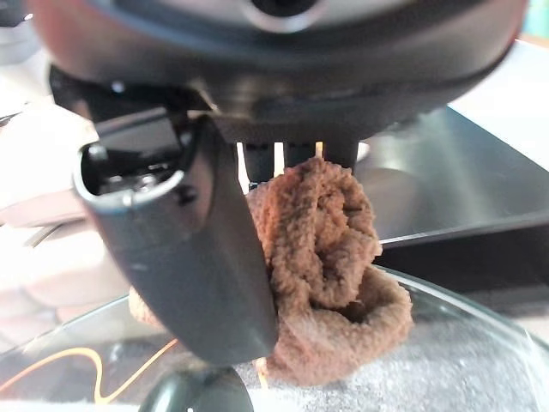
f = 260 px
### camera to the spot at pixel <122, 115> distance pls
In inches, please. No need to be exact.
2

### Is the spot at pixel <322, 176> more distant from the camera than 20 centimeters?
nope

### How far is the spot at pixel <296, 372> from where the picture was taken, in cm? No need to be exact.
9

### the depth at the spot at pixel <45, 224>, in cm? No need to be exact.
54

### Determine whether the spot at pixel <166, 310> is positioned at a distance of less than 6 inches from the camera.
yep

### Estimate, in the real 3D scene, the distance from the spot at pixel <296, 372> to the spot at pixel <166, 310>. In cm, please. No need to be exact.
5

